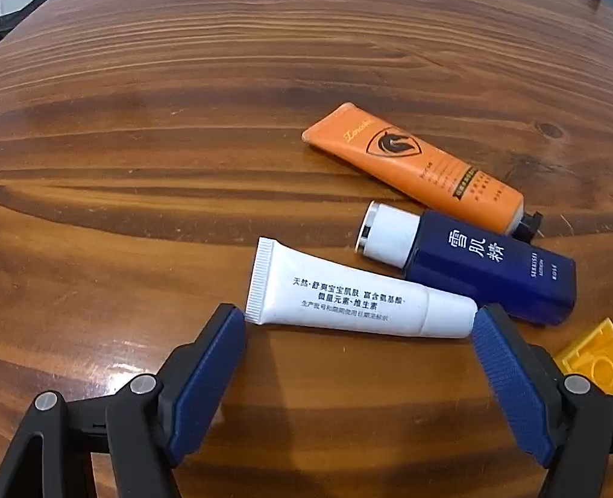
Of the wooden table at pixel (182, 79) and the surface at (466, 281), which sits deeper in the scene? Answer in a sentence. Answer: The wooden table at pixel (182, 79) is deeper.
Where along the depth axis is the white tube at pixel (357, 301), counting from the camera? Tell me briefly. Answer: Estimated at 12.0 centimeters.
Report the depth difference of the surface at (539, 83) with respect to the orange tube at pixel (418, 166). Tell me briefly. Answer: Around 7.6 centimeters, I think.
How far back from the lens is the surface at (298, 256)? Tell me briefly. Answer: Somewhere near 12.8 centimeters.
Less than 20 centimeters between the lens and the yellow block at pixel (601, 359)? (yes/no) Answer: yes
Is the gap between the camera and the dark blue bottle at pixel (484, 268) smaller than 8.2 centimeters? (yes/no) Answer: no
